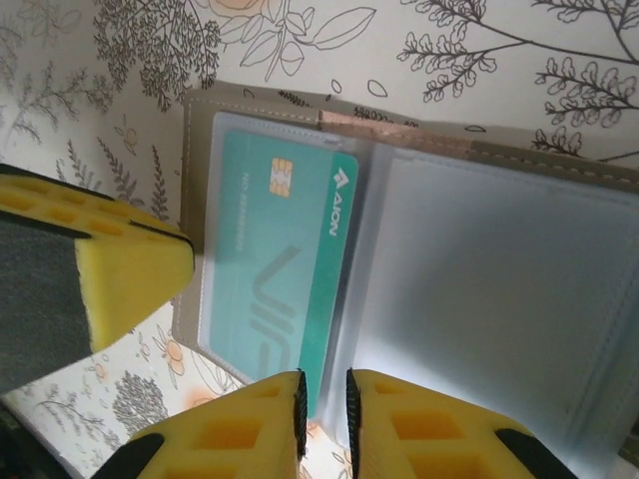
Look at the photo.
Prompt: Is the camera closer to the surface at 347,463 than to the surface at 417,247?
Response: no

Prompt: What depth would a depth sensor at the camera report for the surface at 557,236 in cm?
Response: ~8.1 centimetres

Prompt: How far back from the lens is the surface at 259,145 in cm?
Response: ~12.2 centimetres

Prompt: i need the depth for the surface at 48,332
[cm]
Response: ~10.5 centimetres

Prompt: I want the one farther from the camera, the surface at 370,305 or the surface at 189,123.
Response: the surface at 189,123

